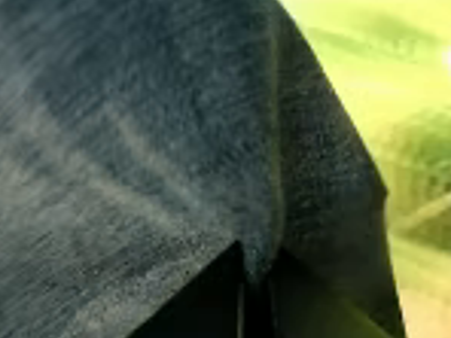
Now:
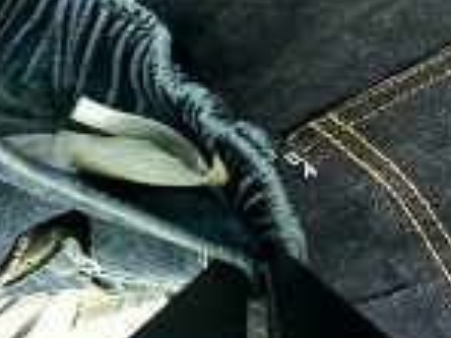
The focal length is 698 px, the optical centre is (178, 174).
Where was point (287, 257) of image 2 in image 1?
on the gripper
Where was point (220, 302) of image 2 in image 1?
on the gripper
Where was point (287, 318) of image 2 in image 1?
on the gripper
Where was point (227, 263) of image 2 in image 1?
on the gripper
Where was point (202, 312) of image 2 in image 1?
on the gripper
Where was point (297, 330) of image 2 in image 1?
on the gripper
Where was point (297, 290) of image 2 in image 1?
on the gripper
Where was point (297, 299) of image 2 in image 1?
on the gripper
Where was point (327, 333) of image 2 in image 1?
on the gripper
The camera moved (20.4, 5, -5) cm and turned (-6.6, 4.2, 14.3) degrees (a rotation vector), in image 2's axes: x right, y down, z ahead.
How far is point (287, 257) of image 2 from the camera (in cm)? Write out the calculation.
Same point in image 1: it moves with the camera, so can't triangulate
Estimated depth ≈ 15.3 cm
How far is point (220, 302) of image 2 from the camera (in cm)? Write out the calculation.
Same point in image 1: it moves with the camera, so can't triangulate
Estimated depth ≈ 12.9 cm
